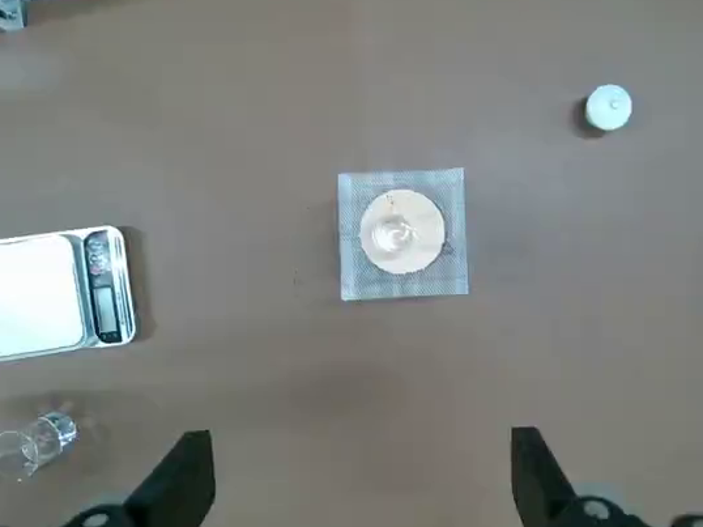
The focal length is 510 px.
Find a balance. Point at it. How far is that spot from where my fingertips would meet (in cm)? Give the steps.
Where the fingertips would meet: pixel (367, 432), depth ≈ 15.6 cm
Balance: pixel (51, 290), depth ≈ 60.8 cm
Ahead = object depth - fingertip depth = 60.8 - 15.6 = 45.2 cm
Right of the fingertips ≈ -40.8 cm
Down from the fingertips ≈ -1.0 cm
Distance = sqrt(ahead^2 + right^2 + down^2) = sqrt(45.2^2 + (-40.8)^2 + (-1.0)^2) = 60.9 cm
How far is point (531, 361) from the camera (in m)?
0.624
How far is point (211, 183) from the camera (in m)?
0.634
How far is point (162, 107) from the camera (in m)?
0.634
